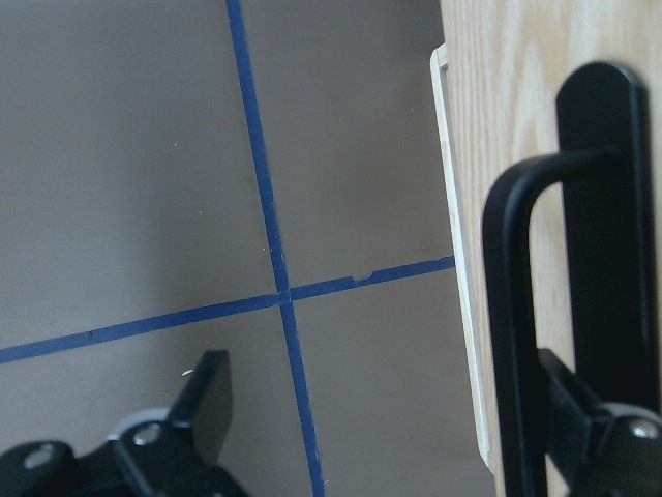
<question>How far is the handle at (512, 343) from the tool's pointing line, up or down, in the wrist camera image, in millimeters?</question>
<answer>20 mm up</answer>
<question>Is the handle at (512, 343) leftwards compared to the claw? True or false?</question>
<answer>false</answer>
